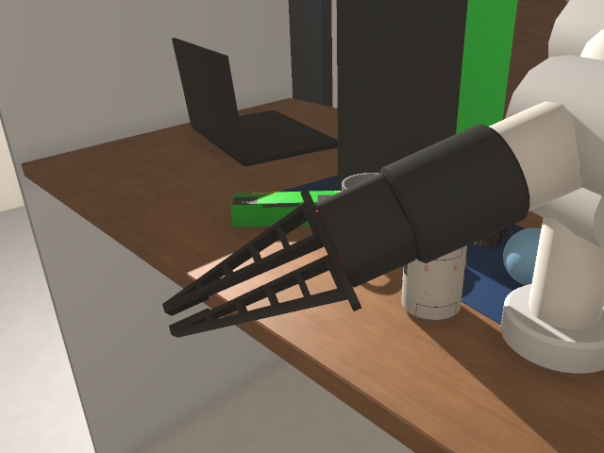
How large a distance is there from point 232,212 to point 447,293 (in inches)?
13.71

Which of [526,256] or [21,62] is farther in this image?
[21,62]

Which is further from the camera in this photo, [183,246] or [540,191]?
[183,246]

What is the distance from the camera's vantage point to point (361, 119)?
82.2cm

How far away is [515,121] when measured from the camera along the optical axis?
0.35 metres

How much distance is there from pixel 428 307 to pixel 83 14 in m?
0.93

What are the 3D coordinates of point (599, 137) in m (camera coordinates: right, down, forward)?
(0.173, -0.052, 0.319)

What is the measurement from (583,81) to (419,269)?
25.5cm

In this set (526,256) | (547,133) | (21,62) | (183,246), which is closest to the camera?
(547,133)

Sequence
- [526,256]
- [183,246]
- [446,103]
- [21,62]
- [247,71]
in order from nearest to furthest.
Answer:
[526,256], [183,246], [446,103], [21,62], [247,71]

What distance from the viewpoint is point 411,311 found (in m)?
0.58

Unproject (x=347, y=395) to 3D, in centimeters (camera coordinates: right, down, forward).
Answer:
(4.2, 15.6, 50.5)

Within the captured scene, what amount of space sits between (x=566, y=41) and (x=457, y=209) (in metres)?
0.20

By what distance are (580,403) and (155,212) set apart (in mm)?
632

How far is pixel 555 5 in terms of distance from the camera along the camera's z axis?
170.9 cm

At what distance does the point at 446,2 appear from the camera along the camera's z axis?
73.9cm

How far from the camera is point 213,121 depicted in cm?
110.5

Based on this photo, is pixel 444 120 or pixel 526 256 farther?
pixel 444 120

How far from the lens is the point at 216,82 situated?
3.313 feet

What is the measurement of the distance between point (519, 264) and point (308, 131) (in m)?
0.67

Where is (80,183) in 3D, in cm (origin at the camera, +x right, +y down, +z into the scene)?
(-39.8, -7.7, 98.3)

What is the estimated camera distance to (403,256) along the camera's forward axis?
356 mm

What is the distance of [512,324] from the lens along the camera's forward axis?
517 mm
